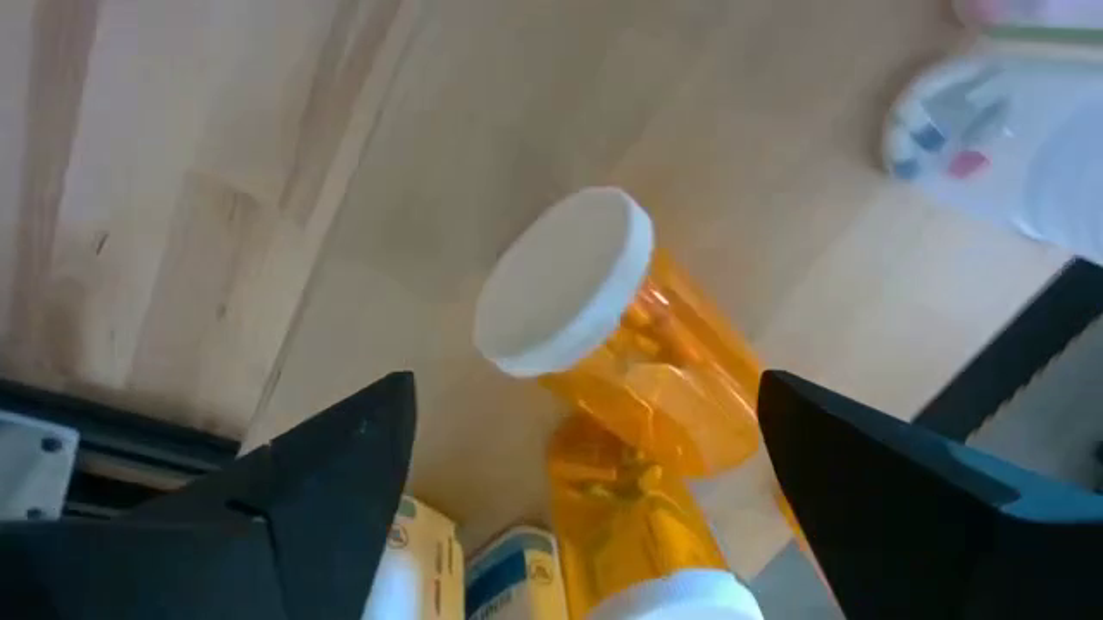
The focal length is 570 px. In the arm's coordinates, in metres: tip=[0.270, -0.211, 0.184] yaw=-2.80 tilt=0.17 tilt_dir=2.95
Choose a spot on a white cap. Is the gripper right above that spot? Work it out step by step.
White cap: at (702, 595)
Going straight down, the gripper lands at: (560, 296)
Error right in the image ≈ 0.024 m
Error up in the image ≈ -0.050 m
Image right, in the arm's axes = (cos(yaw), sin(yaw)) = (cos(-2.80), sin(-2.80)) = (-0.942, -0.335)
Image up, in the arm's axes = (-sin(yaw), cos(yaw)) = (0.335, -0.942)
Move = error right × image right + error up × image up = 0.024 × (-0.942, -0.335) + (-0.050) × (0.335, -0.942) = (-0.039, 0.039) m
New position = tip + move = (0.270, -0.211) + (-0.039, 0.039) = (0.231, -0.172) m
Length of the move = √((-0.039)² + 0.039²) = 0.055 m
Lined up (within 0.02 m)? 0.055 ≥ 0.02, so no
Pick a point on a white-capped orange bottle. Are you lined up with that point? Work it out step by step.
White-capped orange bottle: at (660, 378)
Going straight down, the gripper lands at: (560, 296)
Error right in the image ≈ 0.021 m
Error up in the image ≈ -0.012 m
Image right, in the arm's axes = (cos(yaw), sin(yaw)) = (cos(-2.80), sin(-2.80)) = (-0.942, -0.335)
Image up, in the arm's axes = (-sin(yaw), cos(yaw)) = (0.335, -0.942)
Move = error right × image right + error up × image up = 0.021 × (-0.942, -0.335) + (-0.012) × (0.335, -0.942) = (-0.024, 0.004) m
New position = tip + move = (0.270, -0.211) + (-0.024, 0.004) = (0.246, -0.207) m
Length of the move = √((-0.024)² + 0.004²) = 0.024 m
Lined up (within 0.02 m)? 0.024 ≥ 0.02, so no
